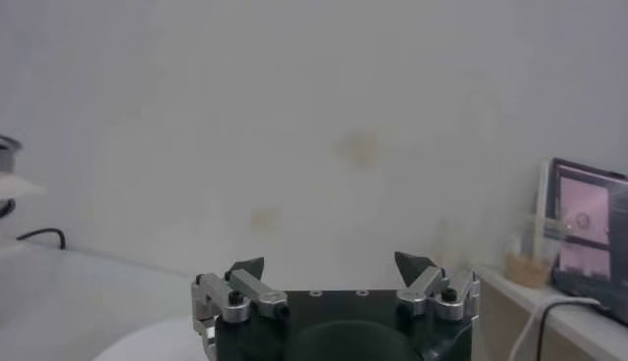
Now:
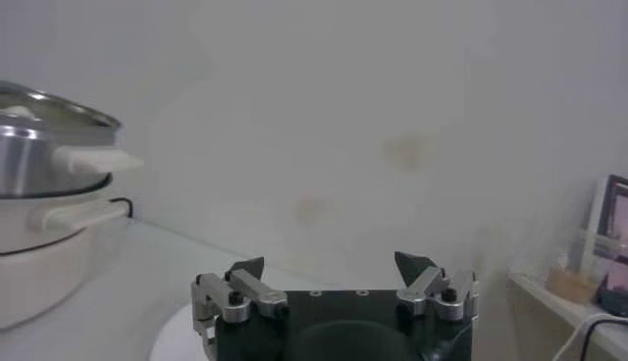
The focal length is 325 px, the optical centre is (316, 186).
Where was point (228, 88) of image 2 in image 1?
[161, 100]
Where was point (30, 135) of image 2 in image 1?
out of view
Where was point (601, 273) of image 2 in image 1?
[552, 255]
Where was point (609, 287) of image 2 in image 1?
[562, 268]
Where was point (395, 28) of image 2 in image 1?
[332, 27]
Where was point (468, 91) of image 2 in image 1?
[410, 86]
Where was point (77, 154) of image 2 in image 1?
out of view
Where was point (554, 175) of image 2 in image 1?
[502, 162]
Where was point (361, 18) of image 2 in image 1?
[296, 18]
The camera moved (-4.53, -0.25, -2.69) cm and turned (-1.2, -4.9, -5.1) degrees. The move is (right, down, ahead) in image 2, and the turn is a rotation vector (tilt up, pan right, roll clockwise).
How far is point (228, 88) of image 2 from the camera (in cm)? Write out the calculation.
Match in image 1: (161, 100)
Lens distortion: small
Corrected for the turn = (161, 100) rotated by (1.2, 4.9, 5.1) degrees = (201, 84)
Disparity in x = 201 - 228 = -27 px
Pixels from centre = 201 - 316 = -115 px
Depth = (focal length × move right - pixels from centre × move ahead) / disparity = (325 × (-4.53) - (-115) × (-2.69)) / (-27) = (-1472.25 - 309.35) / (-27) = -1781.6 / (-27) = 66.0 cm
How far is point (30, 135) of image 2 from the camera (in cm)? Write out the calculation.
Match in image 1: out of view, so can't triangulate
Estimated depth ≈ 28.1 cm
